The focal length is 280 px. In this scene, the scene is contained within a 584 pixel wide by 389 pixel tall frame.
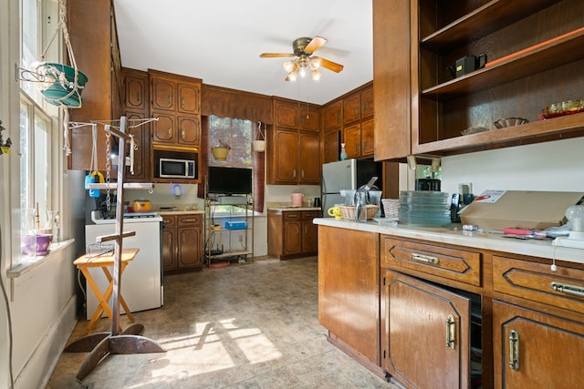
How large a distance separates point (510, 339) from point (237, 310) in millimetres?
2291

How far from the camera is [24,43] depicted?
1777 millimetres

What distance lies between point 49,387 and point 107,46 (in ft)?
8.42

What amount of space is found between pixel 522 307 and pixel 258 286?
115 inches

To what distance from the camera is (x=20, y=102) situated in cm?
156

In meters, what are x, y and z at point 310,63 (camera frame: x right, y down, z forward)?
(0.22, -1.57, 3.33)

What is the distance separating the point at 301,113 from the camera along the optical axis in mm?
5480

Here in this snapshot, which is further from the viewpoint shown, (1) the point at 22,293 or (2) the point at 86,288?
(2) the point at 86,288

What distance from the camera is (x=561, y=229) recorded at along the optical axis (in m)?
1.14

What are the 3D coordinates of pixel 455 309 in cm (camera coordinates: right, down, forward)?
(72, 50, 122)

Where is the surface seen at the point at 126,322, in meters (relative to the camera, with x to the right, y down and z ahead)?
(-1.50, 1.16, 2.53)

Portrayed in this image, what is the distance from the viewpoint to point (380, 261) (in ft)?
5.43

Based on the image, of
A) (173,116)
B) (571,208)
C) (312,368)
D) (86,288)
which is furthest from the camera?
(173,116)

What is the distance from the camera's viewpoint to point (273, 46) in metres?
3.37

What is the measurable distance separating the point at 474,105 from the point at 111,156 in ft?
9.88

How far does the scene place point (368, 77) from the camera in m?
4.36

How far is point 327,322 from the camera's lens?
7.00 ft

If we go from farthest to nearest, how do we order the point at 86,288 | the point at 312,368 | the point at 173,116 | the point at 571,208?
the point at 173,116
the point at 86,288
the point at 312,368
the point at 571,208

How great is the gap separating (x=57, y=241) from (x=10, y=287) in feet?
3.32

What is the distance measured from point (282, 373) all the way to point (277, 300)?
1.28 m

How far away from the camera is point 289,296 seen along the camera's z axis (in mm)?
3172

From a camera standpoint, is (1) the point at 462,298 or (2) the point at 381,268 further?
(2) the point at 381,268

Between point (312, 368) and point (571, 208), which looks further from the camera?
point (312, 368)
